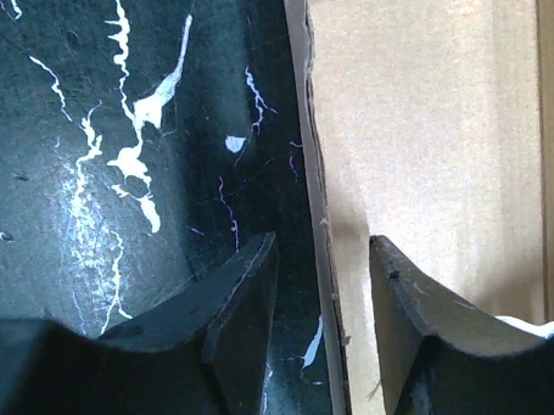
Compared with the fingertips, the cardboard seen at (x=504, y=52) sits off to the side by 6.3 cm right.
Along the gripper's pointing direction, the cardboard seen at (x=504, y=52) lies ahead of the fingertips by 5.9 cm.
